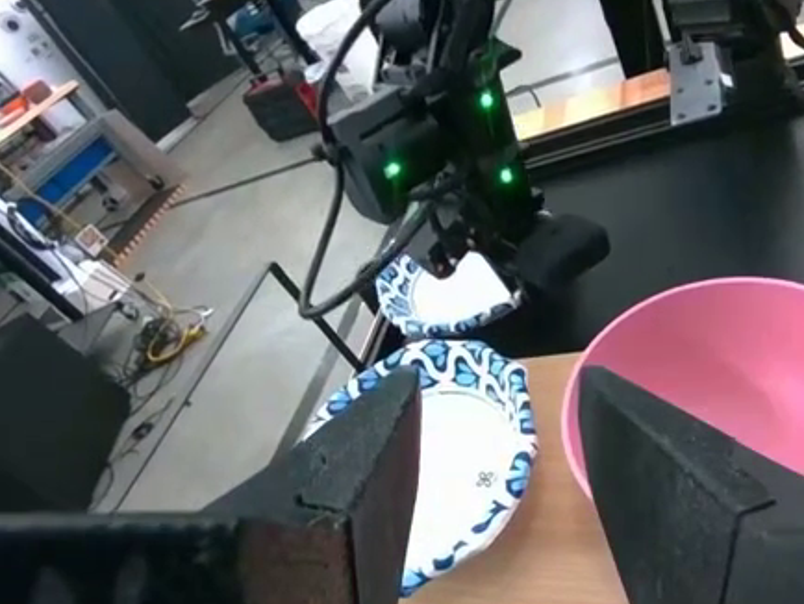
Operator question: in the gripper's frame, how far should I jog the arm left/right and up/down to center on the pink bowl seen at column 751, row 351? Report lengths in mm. right: 154 and down: 88
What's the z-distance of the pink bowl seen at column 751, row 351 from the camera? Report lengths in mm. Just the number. 323
